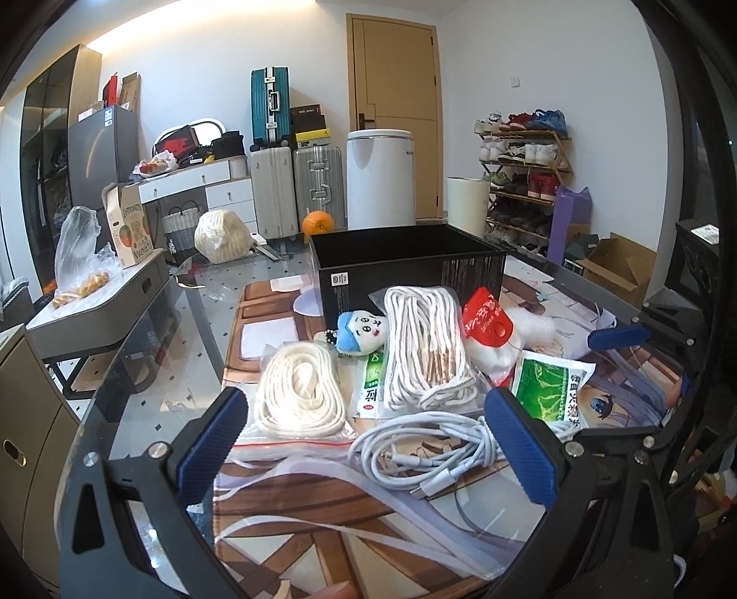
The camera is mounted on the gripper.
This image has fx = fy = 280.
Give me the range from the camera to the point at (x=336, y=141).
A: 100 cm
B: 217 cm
B: 217 cm

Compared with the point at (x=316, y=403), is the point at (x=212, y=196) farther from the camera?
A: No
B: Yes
B: Yes

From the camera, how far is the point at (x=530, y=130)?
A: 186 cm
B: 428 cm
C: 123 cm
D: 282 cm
C: 123 cm

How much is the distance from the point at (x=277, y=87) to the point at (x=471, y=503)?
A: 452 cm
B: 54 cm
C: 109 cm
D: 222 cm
D: 222 cm

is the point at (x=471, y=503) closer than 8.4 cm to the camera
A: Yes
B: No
B: No

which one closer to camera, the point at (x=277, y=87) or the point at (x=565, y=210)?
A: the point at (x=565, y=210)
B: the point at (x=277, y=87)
A: the point at (x=565, y=210)

